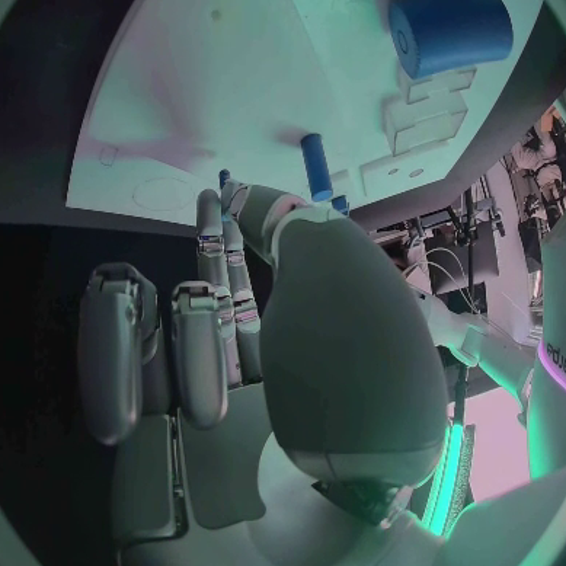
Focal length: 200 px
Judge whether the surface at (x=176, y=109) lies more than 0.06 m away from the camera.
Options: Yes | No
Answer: Yes
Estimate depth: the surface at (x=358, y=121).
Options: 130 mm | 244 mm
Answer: 130 mm
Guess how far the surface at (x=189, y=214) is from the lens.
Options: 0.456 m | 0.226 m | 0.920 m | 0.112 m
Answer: 0.226 m
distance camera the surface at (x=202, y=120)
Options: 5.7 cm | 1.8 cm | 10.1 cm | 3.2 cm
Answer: 10.1 cm
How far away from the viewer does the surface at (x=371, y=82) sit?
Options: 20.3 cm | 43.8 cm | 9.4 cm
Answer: 9.4 cm
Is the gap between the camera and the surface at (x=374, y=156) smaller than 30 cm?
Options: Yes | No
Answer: Yes
